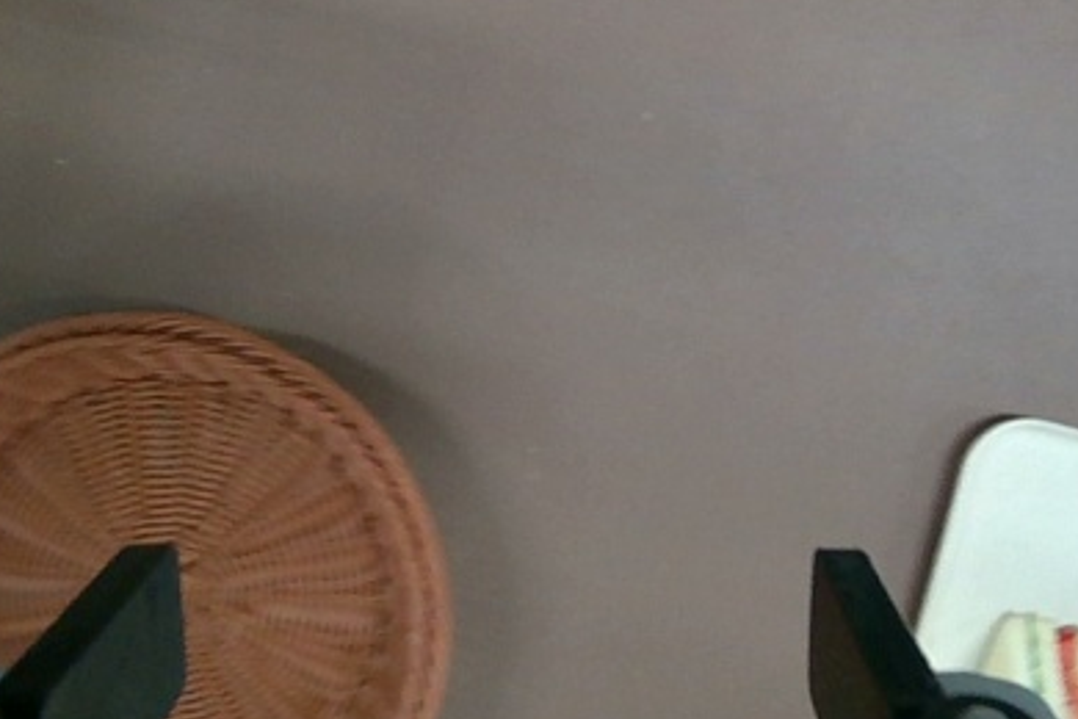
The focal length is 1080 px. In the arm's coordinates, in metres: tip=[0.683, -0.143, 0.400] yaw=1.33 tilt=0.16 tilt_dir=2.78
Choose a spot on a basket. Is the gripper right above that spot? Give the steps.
Basket: at (95, 435)
Spot straight below the gripper: (544, 315)
Offset right in the image ≈ -0.228 m
Offset up in the image ≈ -0.056 m
Image right, in the arm's axes = (cos(yaw), sin(yaw)) = (cos(1.33), sin(1.33)) = (0.238, 0.971)
Image up, in the arm's axes = (-sin(yaw), cos(yaw)) = (-0.971, 0.238)
Move = offset right × image right + offset up × image up = -0.228 × (0.238, 0.971) + (-0.056) × (-0.971, 0.238) = (0.000, -0.235) m
Target = tip + move = (0.683, -0.143) + (0.000, -0.235) = (0.683, -0.378) m
Length of the move = √(0.000² + (-0.235)²) = 0.235 m
Lined up (within 0.02 m)? 0.235 ≥ 0.02, so no
